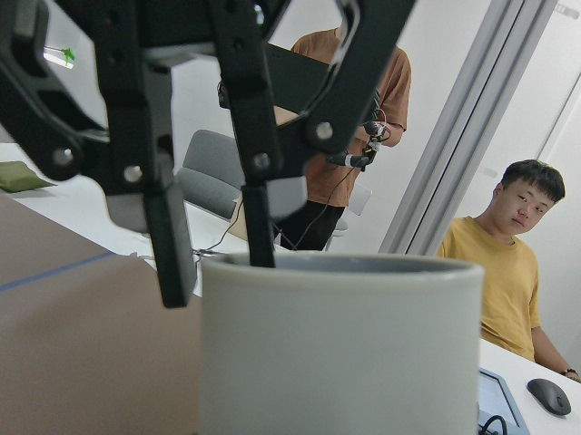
<question>how far away is point <210, 264> from the camera in this shot
Answer in cm.</question>
<answer>13.2</answer>
<question>Compared with point <499, 234>, is point <186, 405> closer to the camera?</question>
<answer>Yes</answer>
<question>Where along the depth axis is point <359, 285>, counting from the camera? Answer in cm.</question>
<answer>11.2</answer>
<question>please estimate depth for point <488, 140>
Answer in cm.</question>
<answer>45.4</answer>
<question>I'd like to know the distance between point <186, 405> and point <210, 264>. Answer in cm.</question>
<answer>33.8</answer>
<question>the camera and point <401, 377> less than 5.6 cm apart?</question>
<answer>No</answer>
<question>What's the range from the camera to point <270, 323>? Answer in cm.</question>
<answer>11.6</answer>
<question>From point <359, 285>, how far is point <270, 323>? Answer in cm.</question>
<answer>2.7</answer>
